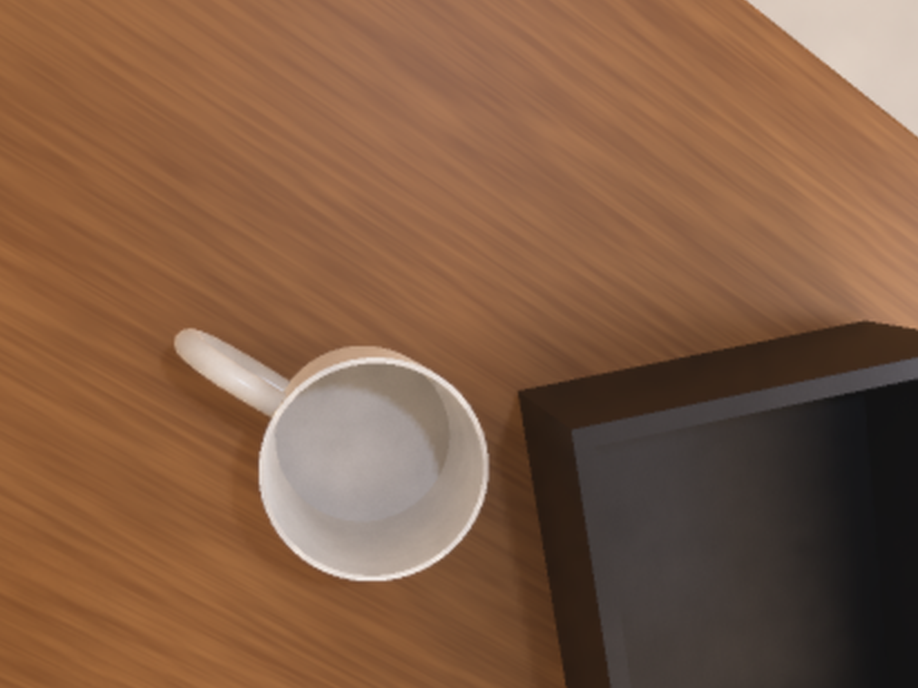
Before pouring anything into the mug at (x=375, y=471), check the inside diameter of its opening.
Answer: 7.6 centimetres.
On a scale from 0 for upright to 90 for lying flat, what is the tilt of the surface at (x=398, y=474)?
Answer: 90°.
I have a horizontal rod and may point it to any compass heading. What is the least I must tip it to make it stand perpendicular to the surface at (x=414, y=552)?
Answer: 3°.
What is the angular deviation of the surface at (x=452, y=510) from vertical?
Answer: 3°.
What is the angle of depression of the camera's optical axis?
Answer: 79°.
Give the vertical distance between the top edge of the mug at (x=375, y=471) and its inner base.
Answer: 6.1 centimetres.
